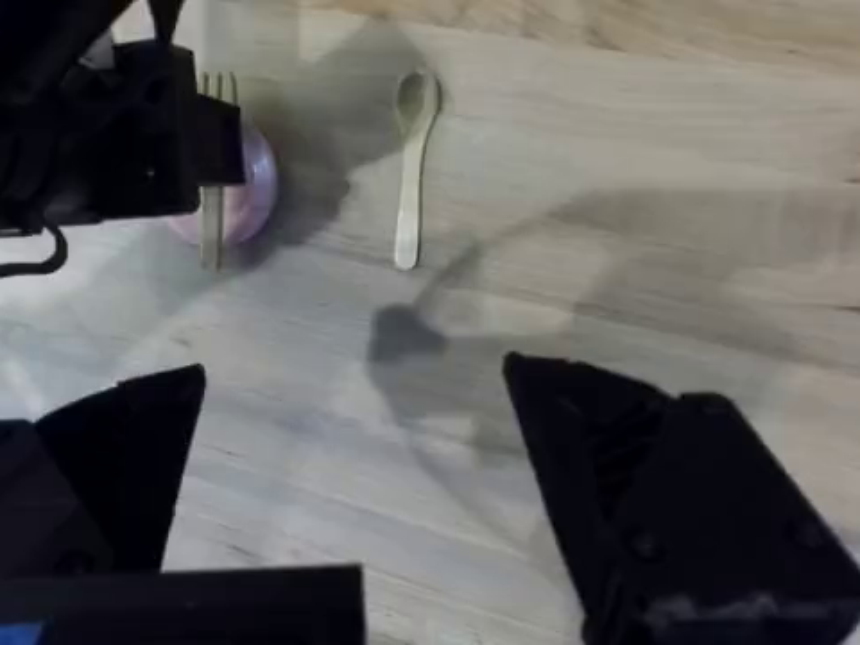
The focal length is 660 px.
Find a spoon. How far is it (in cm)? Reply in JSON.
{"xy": [416, 158], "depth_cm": 36.5}
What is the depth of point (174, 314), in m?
0.419
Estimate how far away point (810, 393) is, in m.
0.332
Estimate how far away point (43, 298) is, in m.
0.443
